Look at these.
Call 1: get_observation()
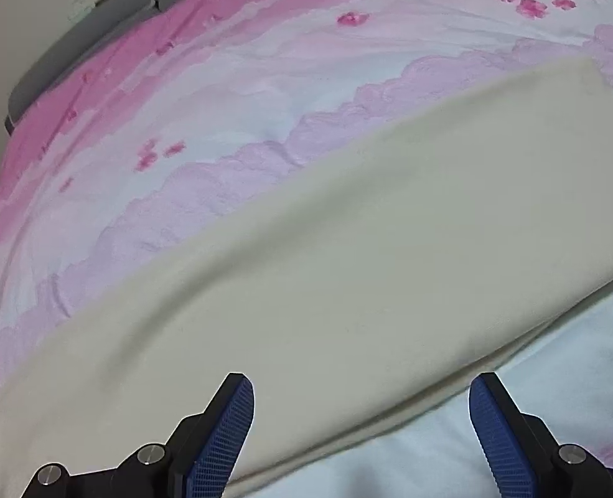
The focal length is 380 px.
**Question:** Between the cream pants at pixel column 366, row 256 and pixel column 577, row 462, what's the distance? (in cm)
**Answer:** 21.3

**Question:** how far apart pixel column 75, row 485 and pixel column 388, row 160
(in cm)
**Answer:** 30.8

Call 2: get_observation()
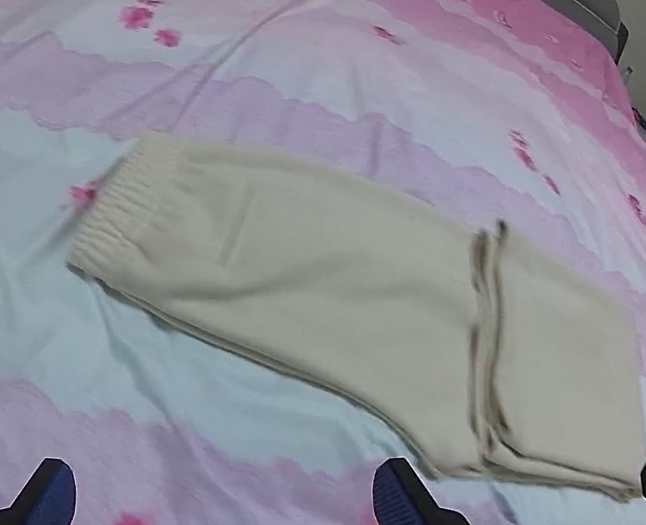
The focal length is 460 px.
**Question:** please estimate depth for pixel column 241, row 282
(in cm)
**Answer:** 34.3

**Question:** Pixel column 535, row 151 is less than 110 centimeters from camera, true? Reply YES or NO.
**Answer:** YES

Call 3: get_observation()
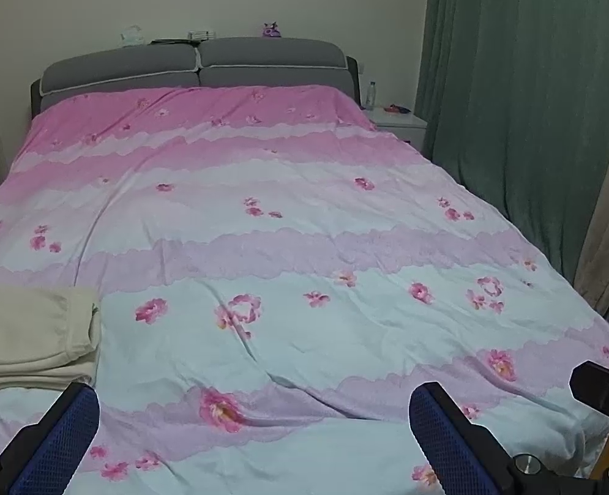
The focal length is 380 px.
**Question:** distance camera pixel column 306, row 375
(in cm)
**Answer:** 58.5

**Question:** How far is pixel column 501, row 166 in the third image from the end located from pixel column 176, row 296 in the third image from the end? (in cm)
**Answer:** 28.7

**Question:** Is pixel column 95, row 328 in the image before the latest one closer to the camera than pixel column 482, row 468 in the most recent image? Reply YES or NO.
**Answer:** NO

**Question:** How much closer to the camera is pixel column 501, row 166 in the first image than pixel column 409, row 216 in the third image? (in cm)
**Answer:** 71.4

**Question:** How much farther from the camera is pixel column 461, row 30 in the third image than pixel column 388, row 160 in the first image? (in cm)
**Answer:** 152.7

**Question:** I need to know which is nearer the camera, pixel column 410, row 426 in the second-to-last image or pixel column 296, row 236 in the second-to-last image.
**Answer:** pixel column 410, row 426 in the second-to-last image

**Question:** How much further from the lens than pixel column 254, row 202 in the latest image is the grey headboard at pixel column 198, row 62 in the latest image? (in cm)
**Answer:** 88.8

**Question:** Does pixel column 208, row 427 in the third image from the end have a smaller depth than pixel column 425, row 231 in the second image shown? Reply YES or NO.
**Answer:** YES

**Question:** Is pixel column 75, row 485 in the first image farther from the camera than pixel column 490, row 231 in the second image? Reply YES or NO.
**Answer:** NO

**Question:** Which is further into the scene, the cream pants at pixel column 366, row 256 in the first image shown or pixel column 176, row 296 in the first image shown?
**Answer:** pixel column 176, row 296 in the first image shown

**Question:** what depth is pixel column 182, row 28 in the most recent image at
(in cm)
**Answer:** 186.8

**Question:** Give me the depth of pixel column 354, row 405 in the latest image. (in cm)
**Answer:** 54.6

